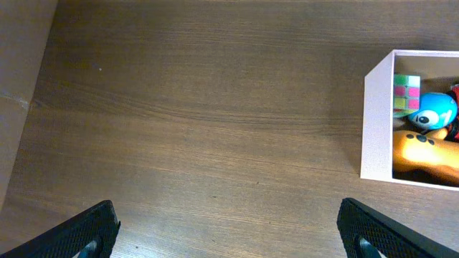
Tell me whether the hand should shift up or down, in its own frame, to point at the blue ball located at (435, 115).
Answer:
down
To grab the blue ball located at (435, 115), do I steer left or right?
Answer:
right
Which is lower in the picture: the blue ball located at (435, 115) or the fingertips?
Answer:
the fingertips
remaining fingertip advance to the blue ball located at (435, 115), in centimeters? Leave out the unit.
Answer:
25.3
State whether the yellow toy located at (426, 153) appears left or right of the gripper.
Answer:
right
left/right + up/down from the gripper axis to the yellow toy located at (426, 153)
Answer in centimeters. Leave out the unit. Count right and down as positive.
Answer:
(28.1, 10.5)
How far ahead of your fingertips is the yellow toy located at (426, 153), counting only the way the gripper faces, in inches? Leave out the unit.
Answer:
8.3
